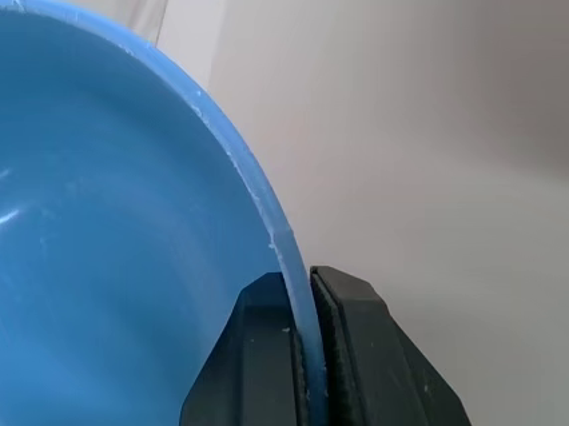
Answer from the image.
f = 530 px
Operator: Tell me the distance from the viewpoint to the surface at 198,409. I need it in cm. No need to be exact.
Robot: 6 centimetres
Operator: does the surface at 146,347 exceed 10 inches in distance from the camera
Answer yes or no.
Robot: No
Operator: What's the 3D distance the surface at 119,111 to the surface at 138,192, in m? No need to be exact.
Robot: 0.02 metres
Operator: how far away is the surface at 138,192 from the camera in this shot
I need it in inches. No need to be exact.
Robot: 5 inches
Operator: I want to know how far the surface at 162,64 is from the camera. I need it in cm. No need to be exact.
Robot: 7 centimetres
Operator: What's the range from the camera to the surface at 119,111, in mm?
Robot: 102 millimetres
